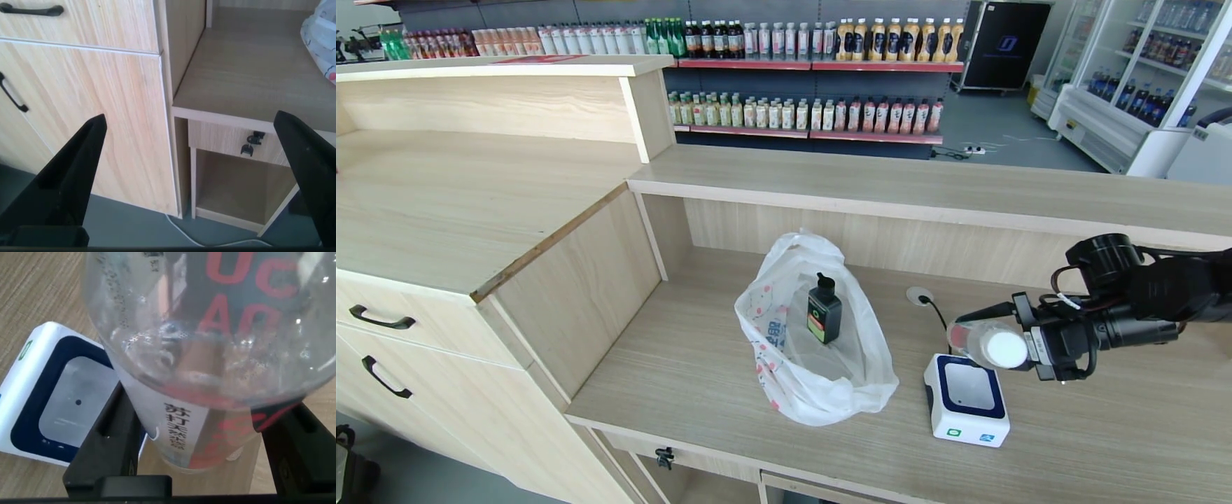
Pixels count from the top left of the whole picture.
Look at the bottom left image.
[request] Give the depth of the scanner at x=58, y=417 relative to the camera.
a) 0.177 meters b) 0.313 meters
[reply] a)
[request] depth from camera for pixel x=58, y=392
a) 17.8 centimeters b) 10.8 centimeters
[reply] a)
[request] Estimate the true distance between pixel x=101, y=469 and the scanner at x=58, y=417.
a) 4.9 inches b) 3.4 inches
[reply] a)
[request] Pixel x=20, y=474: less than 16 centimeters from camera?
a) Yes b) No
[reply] b)
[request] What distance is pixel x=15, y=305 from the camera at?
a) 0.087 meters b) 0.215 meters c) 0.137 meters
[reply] b)
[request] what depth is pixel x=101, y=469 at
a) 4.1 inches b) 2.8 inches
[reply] b)
